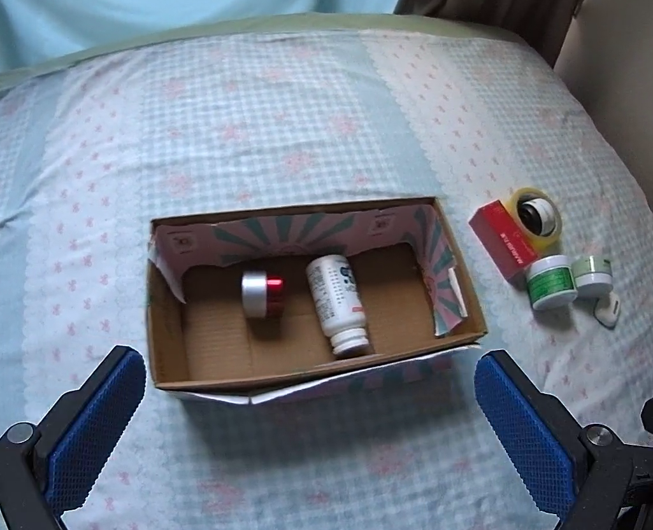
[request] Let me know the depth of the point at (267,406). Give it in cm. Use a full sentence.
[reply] In this image, the depth of the point at (267,406) is roughly 39.2 cm.
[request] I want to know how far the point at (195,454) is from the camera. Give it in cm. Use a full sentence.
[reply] The image puts the point at (195,454) at a depth of 35.8 cm.
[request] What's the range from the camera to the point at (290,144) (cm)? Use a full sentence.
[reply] The point at (290,144) appears at a camera distance of 54.3 cm.
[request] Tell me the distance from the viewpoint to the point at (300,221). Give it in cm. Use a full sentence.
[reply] In this image, the depth of the point at (300,221) is roughly 40.6 cm.
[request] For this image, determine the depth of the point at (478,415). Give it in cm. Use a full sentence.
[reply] By my estimate, the point at (478,415) is 41.1 cm from the camera.
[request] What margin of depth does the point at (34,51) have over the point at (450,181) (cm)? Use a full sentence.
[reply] The point at (34,51) sits deeper in the scene than the point at (450,181), by 16.6 cm.
